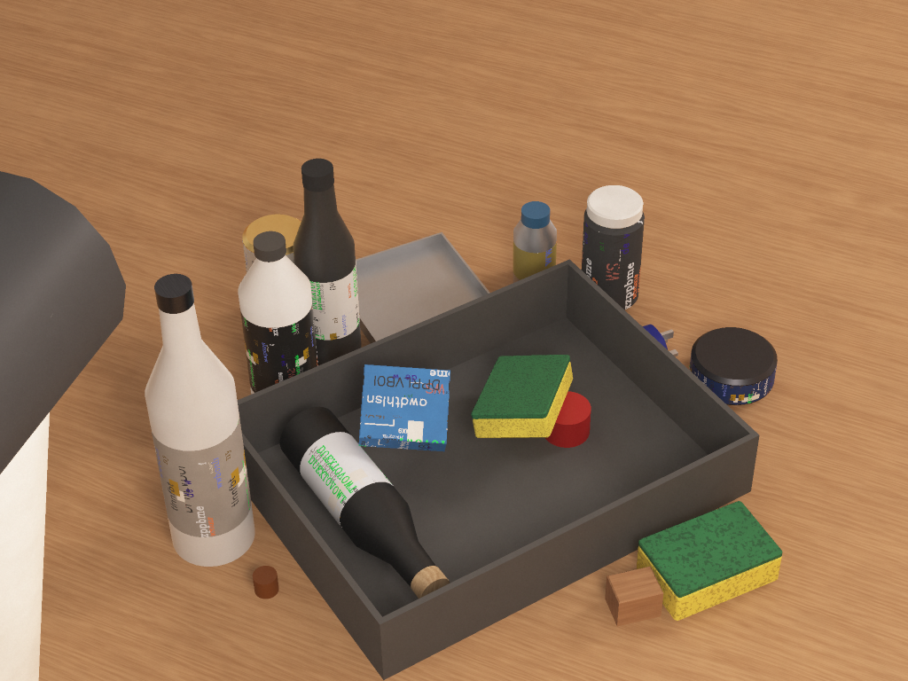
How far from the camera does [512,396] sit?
5.272 feet

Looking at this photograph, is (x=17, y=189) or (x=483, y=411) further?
(x=483, y=411)

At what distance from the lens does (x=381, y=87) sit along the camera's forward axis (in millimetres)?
2111

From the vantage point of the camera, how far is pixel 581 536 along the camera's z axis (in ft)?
4.88

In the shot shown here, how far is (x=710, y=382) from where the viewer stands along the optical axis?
167.4cm

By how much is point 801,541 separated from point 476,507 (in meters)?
0.30

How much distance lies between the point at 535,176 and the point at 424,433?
508 mm

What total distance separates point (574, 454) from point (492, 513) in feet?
0.36

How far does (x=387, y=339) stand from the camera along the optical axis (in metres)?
1.66

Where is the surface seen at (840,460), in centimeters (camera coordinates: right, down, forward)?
(36.9, 11.5, 163.0)

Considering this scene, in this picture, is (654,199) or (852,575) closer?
(852,575)

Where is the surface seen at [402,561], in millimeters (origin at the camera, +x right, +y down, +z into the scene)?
(-45, 193, 1488)

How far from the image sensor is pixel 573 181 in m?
1.96

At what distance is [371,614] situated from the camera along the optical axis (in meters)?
1.41

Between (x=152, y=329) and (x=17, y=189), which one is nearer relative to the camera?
(x=17, y=189)

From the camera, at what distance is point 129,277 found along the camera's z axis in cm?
184.6

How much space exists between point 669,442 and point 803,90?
0.64 metres

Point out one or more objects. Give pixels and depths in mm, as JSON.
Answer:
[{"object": "box", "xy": [404, 408], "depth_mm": 1566}, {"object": "cap", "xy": [265, 582], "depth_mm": 1503}]
